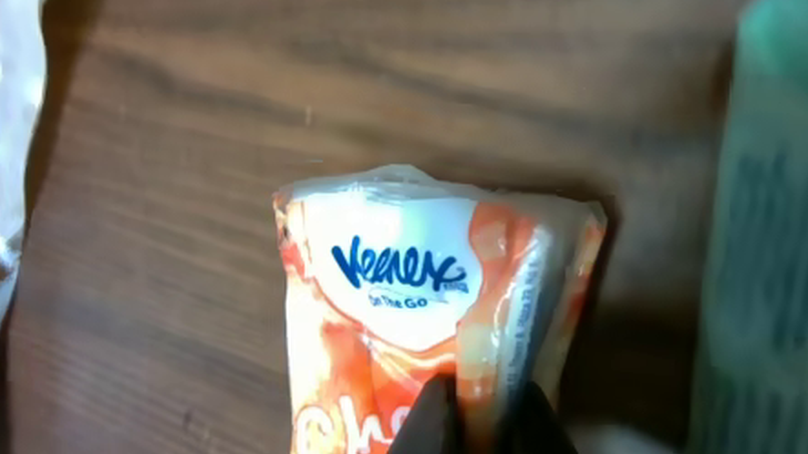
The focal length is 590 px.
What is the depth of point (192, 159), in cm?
13.5
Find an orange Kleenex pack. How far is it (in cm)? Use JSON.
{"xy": [438, 268], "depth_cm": 8.2}
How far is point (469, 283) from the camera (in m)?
0.08
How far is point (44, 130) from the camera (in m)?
0.15
